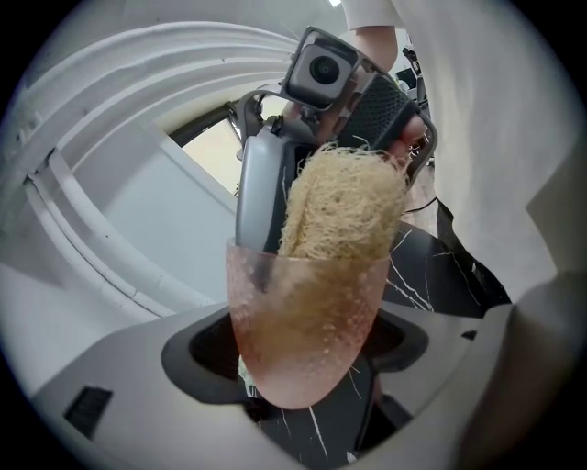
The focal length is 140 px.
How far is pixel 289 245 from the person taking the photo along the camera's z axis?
6.4 centimetres

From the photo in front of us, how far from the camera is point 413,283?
0.620 ft

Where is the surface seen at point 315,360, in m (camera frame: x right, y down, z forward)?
(0.013, 0.075, 0.065)

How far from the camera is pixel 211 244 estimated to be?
78.3 centimetres

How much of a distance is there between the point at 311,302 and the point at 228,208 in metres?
0.97

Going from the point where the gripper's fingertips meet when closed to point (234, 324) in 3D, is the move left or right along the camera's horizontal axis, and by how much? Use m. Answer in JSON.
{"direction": "left", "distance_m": 0.047}

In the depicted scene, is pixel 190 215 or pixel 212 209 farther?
pixel 212 209

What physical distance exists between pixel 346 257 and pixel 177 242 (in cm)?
89.8

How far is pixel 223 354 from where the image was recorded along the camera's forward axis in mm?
70

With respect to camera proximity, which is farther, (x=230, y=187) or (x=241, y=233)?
(x=230, y=187)

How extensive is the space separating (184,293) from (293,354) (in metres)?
0.69

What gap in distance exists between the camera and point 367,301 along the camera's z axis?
6.3 centimetres

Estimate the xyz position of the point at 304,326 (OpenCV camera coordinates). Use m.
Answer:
(0.005, 0.045, 0.061)

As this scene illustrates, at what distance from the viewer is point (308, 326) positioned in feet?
0.20

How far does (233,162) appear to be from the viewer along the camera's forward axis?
145.2cm

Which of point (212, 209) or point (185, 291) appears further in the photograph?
point (212, 209)

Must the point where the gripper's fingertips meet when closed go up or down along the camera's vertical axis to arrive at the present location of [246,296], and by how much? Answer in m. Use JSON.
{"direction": "up", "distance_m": 0.021}

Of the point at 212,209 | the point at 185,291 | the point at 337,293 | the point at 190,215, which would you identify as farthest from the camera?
the point at 212,209

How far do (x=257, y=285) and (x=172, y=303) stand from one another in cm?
71.8

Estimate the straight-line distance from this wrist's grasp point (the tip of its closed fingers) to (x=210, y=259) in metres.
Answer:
0.84

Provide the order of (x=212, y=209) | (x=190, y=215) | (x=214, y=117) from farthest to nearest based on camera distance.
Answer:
(x=214, y=117) → (x=212, y=209) → (x=190, y=215)

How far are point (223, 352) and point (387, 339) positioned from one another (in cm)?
10.5

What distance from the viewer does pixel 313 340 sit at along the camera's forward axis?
6.2 centimetres

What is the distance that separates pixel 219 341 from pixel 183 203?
3.007 feet

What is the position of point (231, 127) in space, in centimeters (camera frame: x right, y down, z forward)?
(-74.9, -127.8, 131.7)

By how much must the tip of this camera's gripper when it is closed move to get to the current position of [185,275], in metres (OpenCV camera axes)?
(-0.600, 0.172, 0.512)

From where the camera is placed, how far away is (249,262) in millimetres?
63
